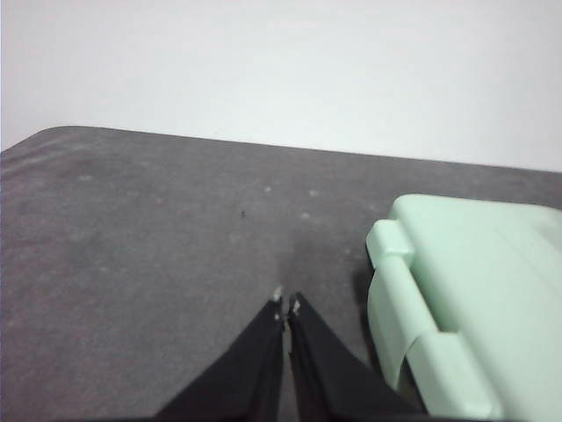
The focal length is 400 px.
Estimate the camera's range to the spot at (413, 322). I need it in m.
Depth: 0.230 m.

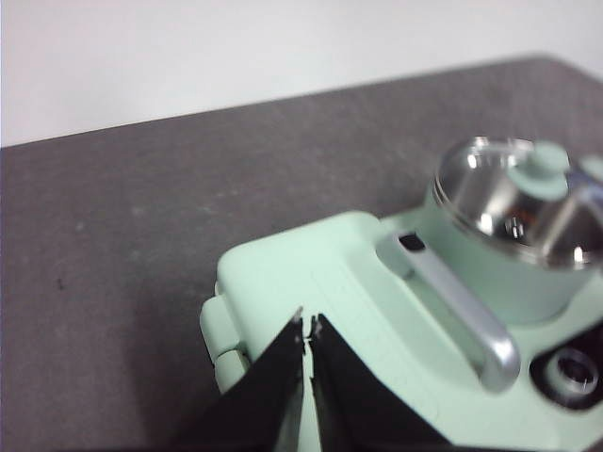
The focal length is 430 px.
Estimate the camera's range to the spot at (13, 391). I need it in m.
Depth: 0.360 m.

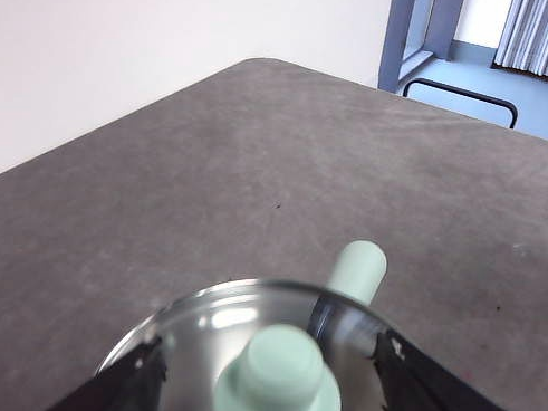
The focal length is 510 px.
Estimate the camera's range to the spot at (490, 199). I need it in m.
Depth: 0.604 m.

